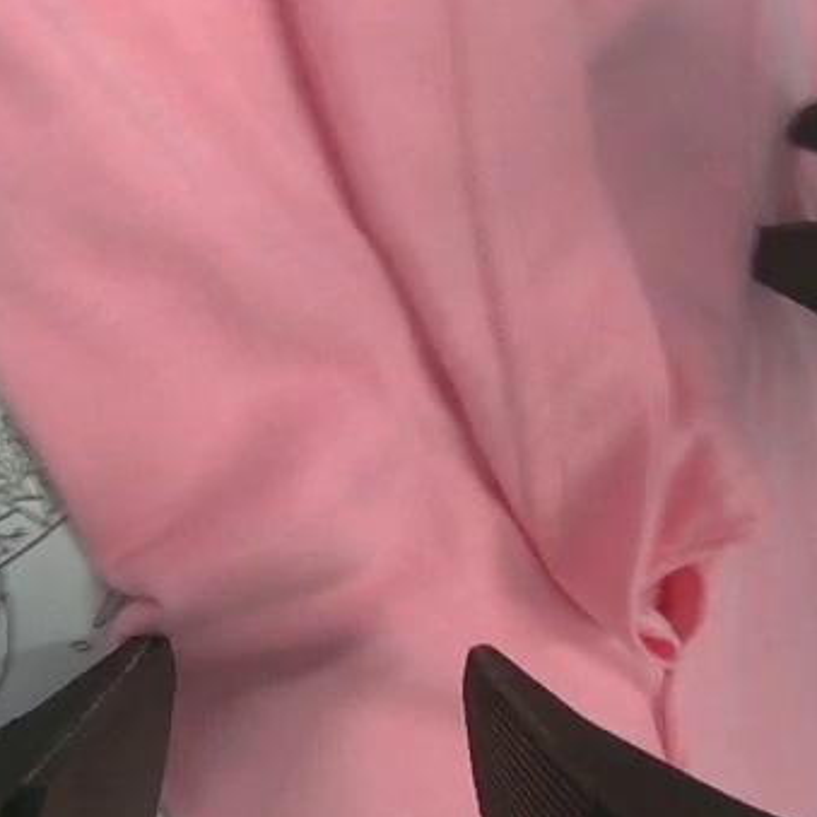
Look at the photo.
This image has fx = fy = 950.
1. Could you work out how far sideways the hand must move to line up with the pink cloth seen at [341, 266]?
right 5 mm
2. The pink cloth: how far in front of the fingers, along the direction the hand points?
about 48 mm
